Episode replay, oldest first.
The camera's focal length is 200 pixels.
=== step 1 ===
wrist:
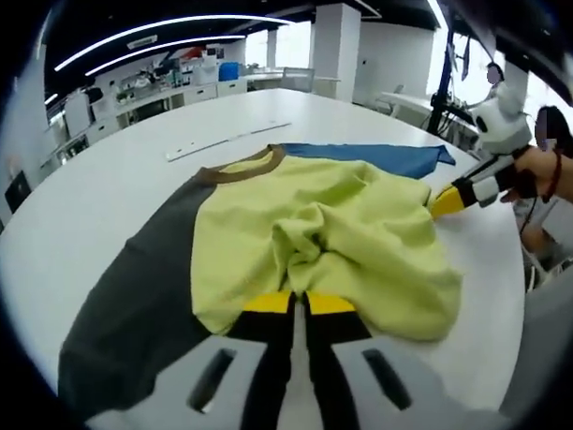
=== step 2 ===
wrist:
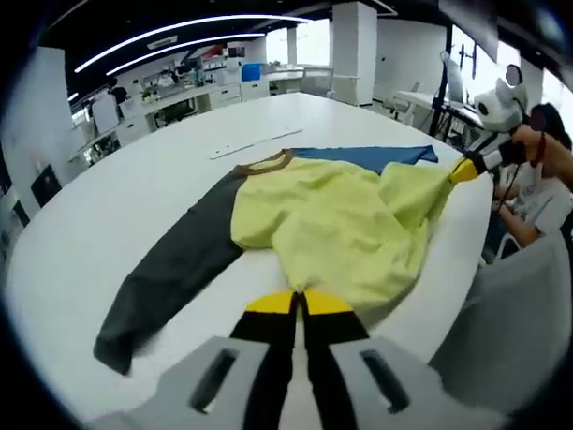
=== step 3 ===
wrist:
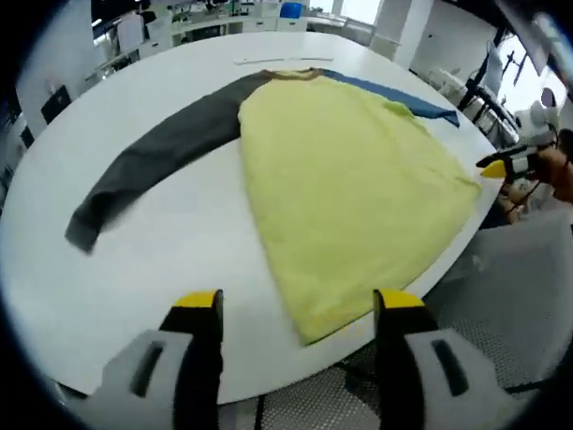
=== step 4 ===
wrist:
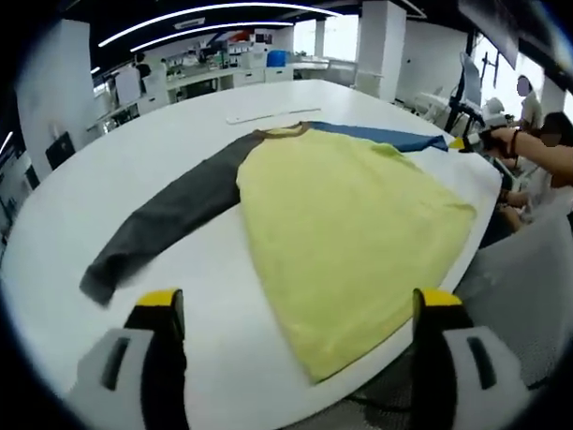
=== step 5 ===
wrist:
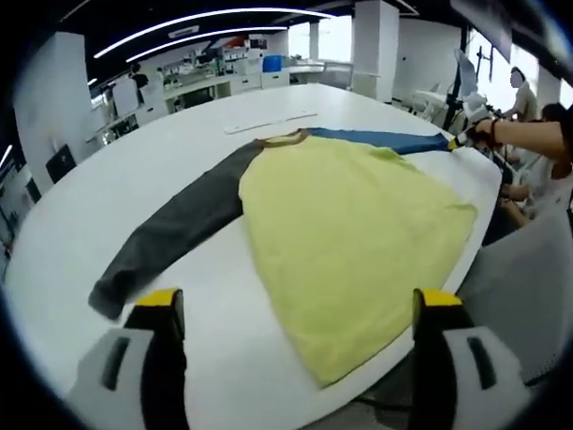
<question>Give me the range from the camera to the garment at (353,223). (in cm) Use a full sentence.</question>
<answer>The estimated depth of the garment at (353,223) from the camera is 25.5 centimetres.</answer>
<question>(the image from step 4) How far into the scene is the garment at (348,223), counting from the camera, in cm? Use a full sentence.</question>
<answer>The camera sees the garment at (348,223) at a depth of 24.3 centimetres.</answer>
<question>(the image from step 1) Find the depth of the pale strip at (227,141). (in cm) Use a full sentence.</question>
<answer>The pale strip at (227,141) lies at roughly 36.3 centimetres from the camera.</answer>
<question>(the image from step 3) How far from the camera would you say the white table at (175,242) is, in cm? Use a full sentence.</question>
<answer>The camera depth at the white table at (175,242) is 16.5 centimetres.</answer>
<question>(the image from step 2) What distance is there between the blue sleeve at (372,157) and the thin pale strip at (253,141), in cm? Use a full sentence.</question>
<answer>Measured point to point, the blue sleeve at (372,157) and the thin pale strip at (253,141) are 32.8 centimetres apart.</answer>
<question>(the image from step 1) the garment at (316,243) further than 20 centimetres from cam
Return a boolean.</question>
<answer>false</answer>
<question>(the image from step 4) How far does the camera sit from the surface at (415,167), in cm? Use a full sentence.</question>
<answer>The photo places the surface at (415,167) at a depth of 33.7 centimetres.</answer>
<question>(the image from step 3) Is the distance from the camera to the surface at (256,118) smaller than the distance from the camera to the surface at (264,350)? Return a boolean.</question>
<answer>false</answer>
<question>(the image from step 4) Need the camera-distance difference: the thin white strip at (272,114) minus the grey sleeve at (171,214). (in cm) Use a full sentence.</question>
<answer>The front-to-back separation from the grey sleeve at (171,214) back to the thin white strip at (272,114) is 27.7 centimetres.</answer>
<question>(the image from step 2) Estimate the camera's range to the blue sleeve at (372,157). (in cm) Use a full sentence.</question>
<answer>Measured from the camera, the blue sleeve at (372,157) is 43.9 centimetres away.</answer>
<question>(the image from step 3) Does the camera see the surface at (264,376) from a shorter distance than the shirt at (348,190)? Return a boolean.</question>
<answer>true</answer>
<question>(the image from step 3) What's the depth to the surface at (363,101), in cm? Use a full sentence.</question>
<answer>In camera coordinates, the surface at (363,101) has a depth of 31.1 centimetres.</answer>
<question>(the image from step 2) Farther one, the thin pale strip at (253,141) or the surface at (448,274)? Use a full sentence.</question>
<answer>Of the thin pale strip at (253,141) and the surface at (448,274), the one sitting further away is the thin pale strip at (253,141).</answer>
